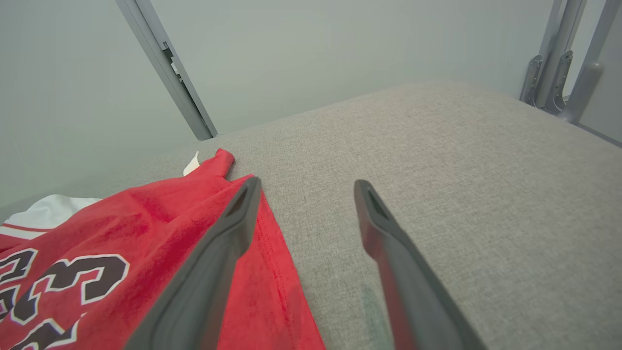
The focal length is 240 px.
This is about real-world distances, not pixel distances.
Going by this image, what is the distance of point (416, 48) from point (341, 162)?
55.3 cm

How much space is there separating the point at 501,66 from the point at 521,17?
0.132 metres

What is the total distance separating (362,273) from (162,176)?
0.294m

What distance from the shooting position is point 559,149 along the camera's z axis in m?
0.214

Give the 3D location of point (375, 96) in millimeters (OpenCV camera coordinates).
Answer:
(109, -128, 396)

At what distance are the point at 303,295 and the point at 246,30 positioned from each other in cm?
59.4

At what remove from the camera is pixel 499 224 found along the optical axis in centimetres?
16.9

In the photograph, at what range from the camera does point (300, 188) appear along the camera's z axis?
9.44 inches

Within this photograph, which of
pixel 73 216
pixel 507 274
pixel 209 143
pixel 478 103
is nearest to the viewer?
pixel 507 274

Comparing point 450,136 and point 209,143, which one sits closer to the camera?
point 450,136

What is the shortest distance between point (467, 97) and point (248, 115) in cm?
53.4

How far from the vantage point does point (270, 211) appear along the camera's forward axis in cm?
22.1

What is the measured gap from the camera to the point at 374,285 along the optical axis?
0.157 metres

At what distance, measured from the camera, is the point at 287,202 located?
0.228 metres

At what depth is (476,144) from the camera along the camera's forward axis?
9.36 inches

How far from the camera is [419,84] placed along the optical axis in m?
0.396

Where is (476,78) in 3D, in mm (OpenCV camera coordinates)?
(502, -281, 700)

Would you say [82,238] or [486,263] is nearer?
[486,263]

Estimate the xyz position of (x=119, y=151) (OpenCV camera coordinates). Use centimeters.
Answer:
(-55.5, -6.0, 67.8)

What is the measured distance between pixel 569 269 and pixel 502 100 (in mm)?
244

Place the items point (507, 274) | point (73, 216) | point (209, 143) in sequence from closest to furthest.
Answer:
point (507, 274), point (73, 216), point (209, 143)

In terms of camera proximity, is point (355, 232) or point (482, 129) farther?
point (482, 129)

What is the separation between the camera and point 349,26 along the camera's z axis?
57.9cm
